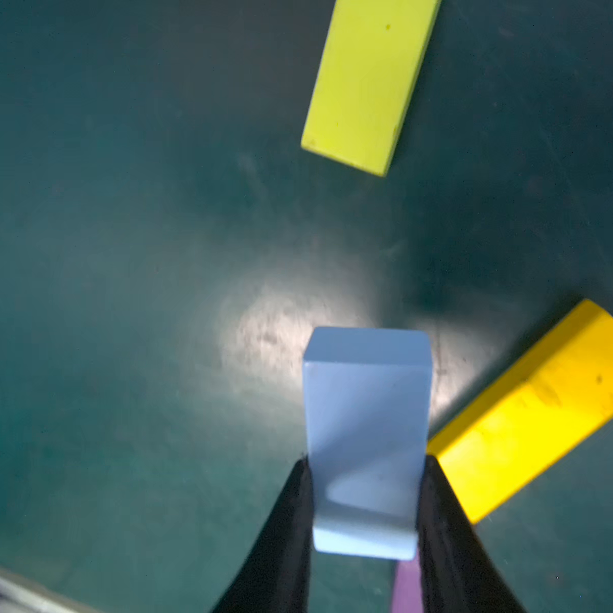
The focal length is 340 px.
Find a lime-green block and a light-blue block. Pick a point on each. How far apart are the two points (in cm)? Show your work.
Lime-green block: at (370, 85), depth ~ 10.9 cm
Light-blue block: at (366, 424), depth ~ 8.0 cm
Difference across the image ~ 9.0 cm
Depth difference = 10.9 - 8.0 = 2.9 cm
Straight-line distance = sqrt(difference across the image**2 + depth difference**2) = sqrt(9.0**2 + 2.9**2) = 9.5 cm
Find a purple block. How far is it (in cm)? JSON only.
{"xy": [406, 590], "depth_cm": 15.0}
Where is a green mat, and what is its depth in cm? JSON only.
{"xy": [80, 266], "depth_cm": 15.6}
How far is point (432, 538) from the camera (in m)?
0.075
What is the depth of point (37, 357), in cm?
17.1
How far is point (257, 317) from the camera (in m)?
0.149
